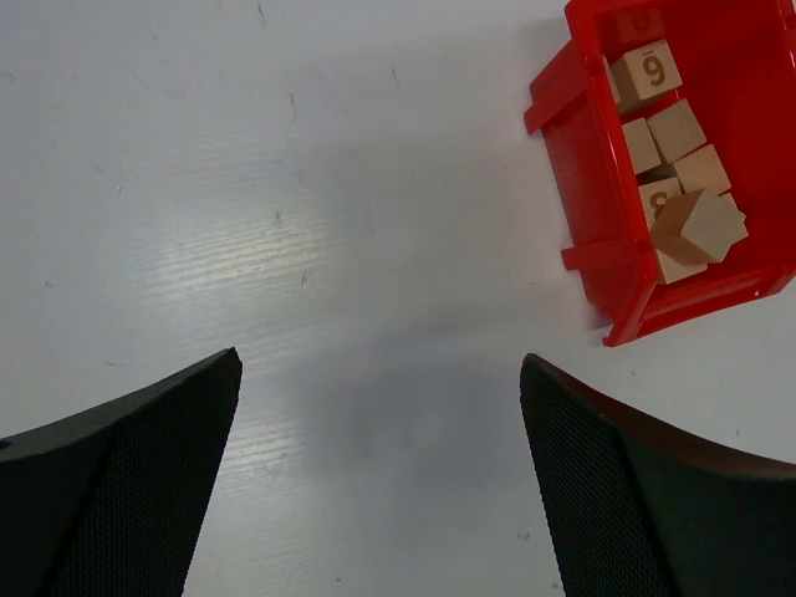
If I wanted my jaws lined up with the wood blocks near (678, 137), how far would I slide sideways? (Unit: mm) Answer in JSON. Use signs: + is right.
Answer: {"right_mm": 172}
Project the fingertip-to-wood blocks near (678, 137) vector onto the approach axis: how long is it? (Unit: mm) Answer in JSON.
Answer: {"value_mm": 179}
